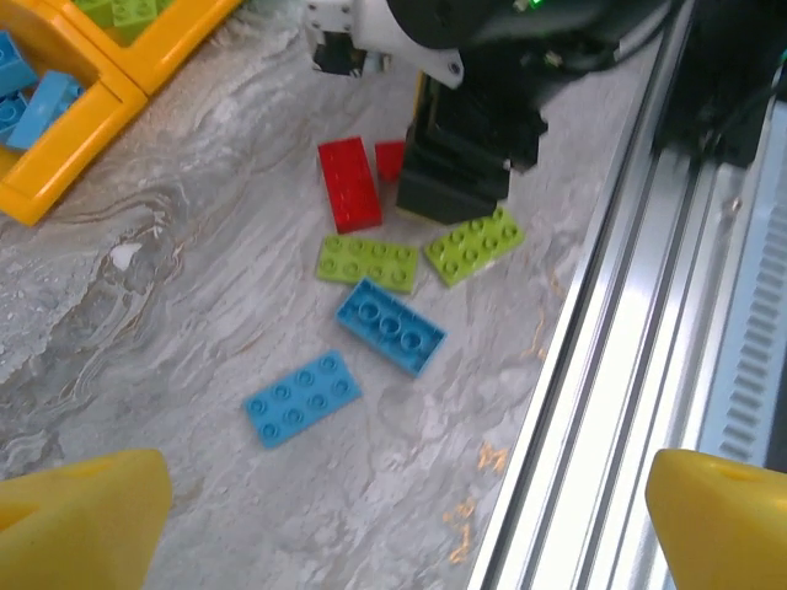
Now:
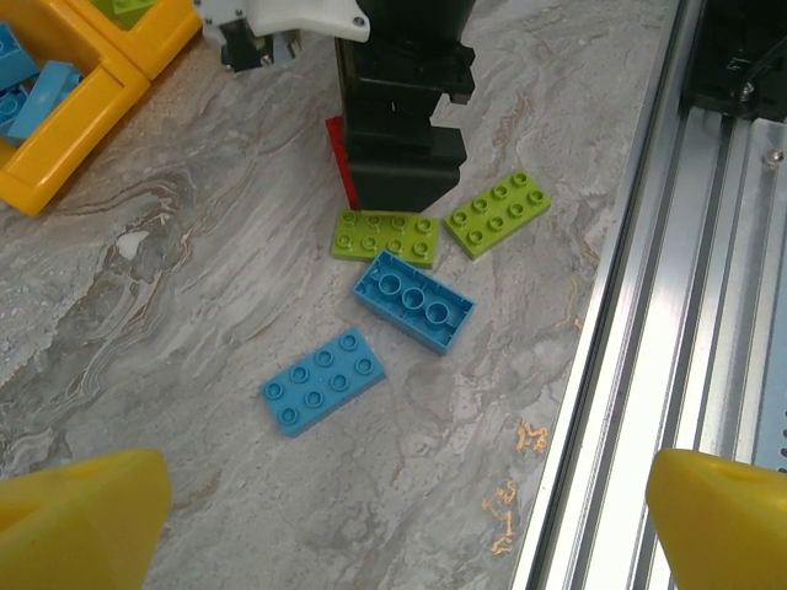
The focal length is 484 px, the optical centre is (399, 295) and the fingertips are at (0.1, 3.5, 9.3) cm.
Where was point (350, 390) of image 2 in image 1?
[327, 409]
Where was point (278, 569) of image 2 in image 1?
[254, 569]
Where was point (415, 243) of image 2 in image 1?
[394, 271]
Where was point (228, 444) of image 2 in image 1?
[211, 452]
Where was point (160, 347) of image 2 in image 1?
[150, 357]
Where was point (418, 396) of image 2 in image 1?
[390, 415]
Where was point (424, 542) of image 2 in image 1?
[389, 550]
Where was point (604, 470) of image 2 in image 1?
[555, 489]
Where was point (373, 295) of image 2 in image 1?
[352, 320]
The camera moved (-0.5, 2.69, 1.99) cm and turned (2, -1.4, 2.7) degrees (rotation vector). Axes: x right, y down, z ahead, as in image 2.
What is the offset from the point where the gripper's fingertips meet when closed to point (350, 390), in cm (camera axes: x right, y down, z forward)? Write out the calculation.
Same point in image 1: (327, 409)
Lens distortion: small
Without the rotation = (327, 409) rotated by (-2, 1.4, -2.7) degrees = (344, 430)
Disparity in y = 430 - 390 = 40 px
Pixels from centre = 430 - 295 = 135 px
Depth = (focal length * move down - pixels from centre * move ahead) / disparity = (484 * 2.69 - 135 * 1.99) / 40 = (1301.96 - 268.65) / 40 = 1033.31 / 40 = 25.8 cm
Right of the camera = (x - centre x) * depth / focal length = (350 - 399) * 25.8 / 484 = -2.6 cm
Down from the camera = (y - centre y) * depth / focal length = (390 - 295) * 25.8 / 484 = 5.1 cm
Offset = (right, down, depth) - fingertips = (-2.6, 5.1, 25.8) - (0.1, 3.5, 9.3) = (-2.7, 1.6, 16.5) cm
Is that point where the fingertips would close? no
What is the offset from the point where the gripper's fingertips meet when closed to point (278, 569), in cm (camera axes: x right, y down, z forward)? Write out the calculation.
Same point in image 1: (254, 569)
Lens distortion: small
Without the rotation = (254, 569) rotated by (-2, 1.4, -2.7) degrees = (278, 596)
Disparity in y = 596 - 569 = 27 px
Pixels from centre = 596 - 295 = 301 px
Depth = (focal length * move down - pixels from centre * move ahead) / disparity = (484 * 2.69 - 301 * 1.99) / 27 = (1301.96 - 598.99) / 27 = 702.97 / 27 = 26.0 cm
Right of the camera ≈ -6.6 cm
Down from the camera ≈ 14.9 cm
Offset = (right, down, depth) - fingertips = (-6.6, 14.9, 26.0) - (0.1, 3.5, 9.3) = (-6.7, 11.4, 16.7) cm
Is that point where the fingertips would close? no
